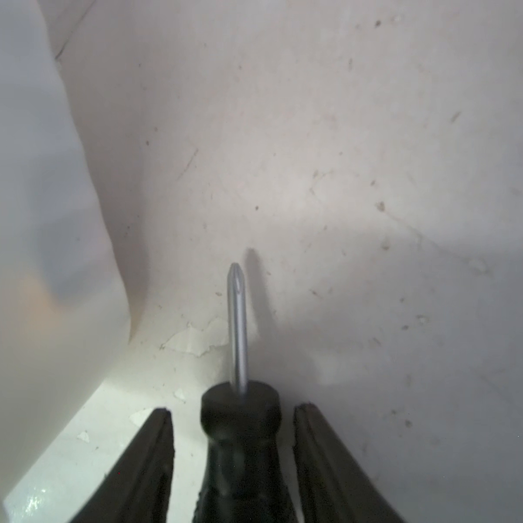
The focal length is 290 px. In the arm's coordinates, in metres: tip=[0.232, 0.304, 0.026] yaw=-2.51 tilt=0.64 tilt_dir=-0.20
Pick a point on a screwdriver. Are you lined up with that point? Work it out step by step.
Screwdriver: pixel (243, 493)
Going straight down, the gripper lands at: (233, 425)
Error right in the picture ≈ 0.009 m
Error up in the picture ≈ -0.010 m
Picture right, in the arm's axes = (cos(yaw), sin(yaw)) = (cos(-2.51), sin(-2.51)) = (-0.807, -0.590)
Picture up, in the arm's axes = (-sin(yaw), cos(yaw)) = (0.590, -0.807)
Move = error right × picture right + error up × picture up = 0.009 × (-0.807, -0.590) + (-0.010) × (0.590, -0.807) = (-0.013, 0.003) m
Goal = tip + move = (0.232, 0.304) + (-0.013, 0.003) = (0.219, 0.307) m
Distance to move = √((-0.013)² + 0.003²) = 0.013 m
Lined up (within 0.02 m)? 0.013 < 0.02, so yes
